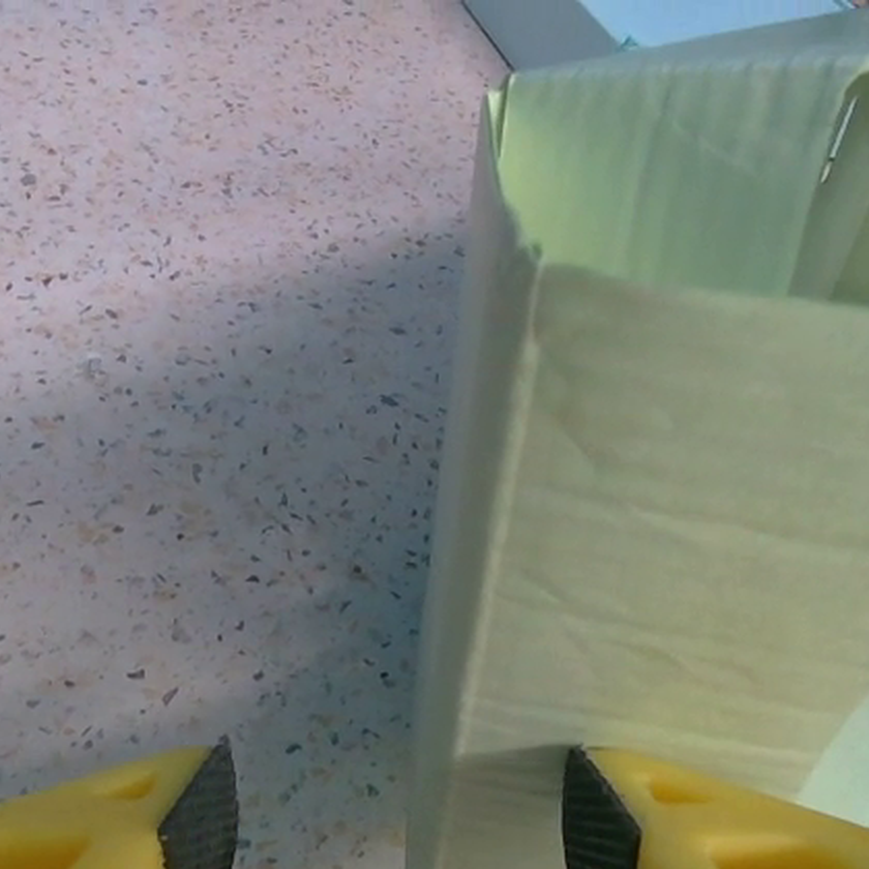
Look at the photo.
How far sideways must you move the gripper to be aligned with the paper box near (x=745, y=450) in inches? right by 1.1
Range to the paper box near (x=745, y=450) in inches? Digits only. 2.6
